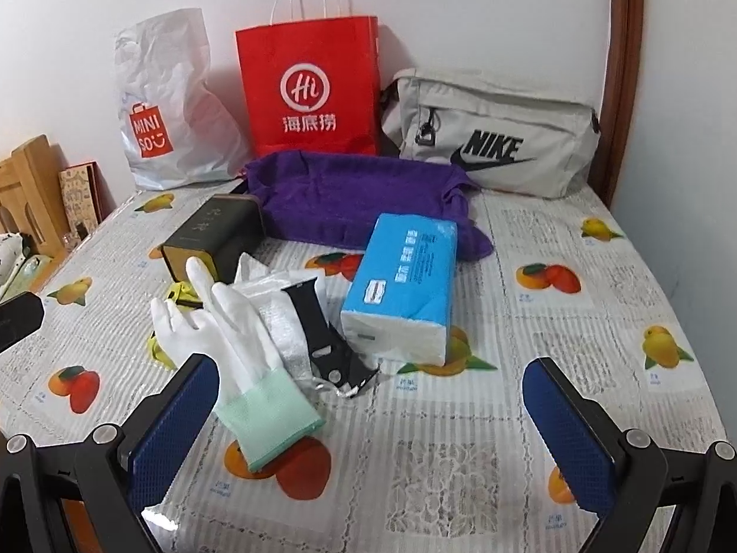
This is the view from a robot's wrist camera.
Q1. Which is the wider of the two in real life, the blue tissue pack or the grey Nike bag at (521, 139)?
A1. grey Nike bag

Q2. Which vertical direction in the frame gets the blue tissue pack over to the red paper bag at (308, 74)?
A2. up

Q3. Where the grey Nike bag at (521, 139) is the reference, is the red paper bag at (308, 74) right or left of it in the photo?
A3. left

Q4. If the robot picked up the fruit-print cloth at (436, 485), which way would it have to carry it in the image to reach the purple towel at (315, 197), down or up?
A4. up

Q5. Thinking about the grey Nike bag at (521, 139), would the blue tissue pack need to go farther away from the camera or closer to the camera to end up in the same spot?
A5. farther

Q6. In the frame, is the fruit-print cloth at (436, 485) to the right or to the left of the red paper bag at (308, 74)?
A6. right

